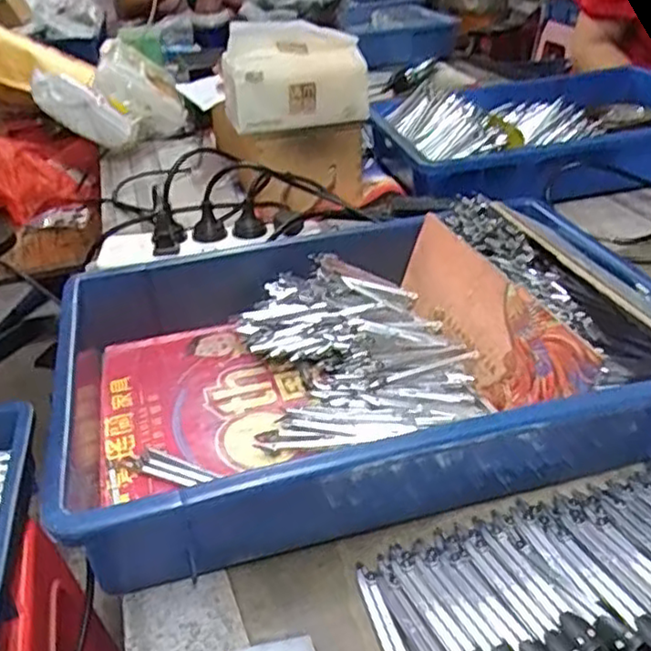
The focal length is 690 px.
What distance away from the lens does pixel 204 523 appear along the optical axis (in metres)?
0.363

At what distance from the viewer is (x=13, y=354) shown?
1612mm

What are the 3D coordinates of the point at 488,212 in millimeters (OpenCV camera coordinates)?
(131, -91, 555)

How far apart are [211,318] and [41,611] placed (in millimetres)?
325

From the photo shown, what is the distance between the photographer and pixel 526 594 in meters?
0.354

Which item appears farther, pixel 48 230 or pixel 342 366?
pixel 48 230

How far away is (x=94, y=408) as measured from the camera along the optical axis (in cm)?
52.6

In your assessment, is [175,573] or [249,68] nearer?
[175,573]

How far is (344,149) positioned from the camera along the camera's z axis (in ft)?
2.568

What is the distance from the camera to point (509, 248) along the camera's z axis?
51.9cm

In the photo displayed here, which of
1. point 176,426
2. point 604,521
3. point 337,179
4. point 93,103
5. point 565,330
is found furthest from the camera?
point 93,103

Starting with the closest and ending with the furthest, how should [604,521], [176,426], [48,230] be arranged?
[604,521] < [176,426] < [48,230]

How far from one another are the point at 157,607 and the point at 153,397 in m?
0.184

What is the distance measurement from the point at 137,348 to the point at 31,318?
3.784 feet

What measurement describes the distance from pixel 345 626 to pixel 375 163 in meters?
0.681

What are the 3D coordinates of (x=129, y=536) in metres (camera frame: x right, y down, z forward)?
(-0.099, 0.107, 0.349)

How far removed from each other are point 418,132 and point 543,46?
1746mm

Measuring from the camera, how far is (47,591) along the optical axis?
66.5cm

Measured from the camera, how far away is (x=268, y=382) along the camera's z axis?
0.534 metres

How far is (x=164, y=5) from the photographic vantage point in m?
1.460

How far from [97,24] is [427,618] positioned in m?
1.426

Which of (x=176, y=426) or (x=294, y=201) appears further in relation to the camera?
(x=294, y=201)

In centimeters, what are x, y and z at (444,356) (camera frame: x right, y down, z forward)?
(9.0, 2.4, 52.0)
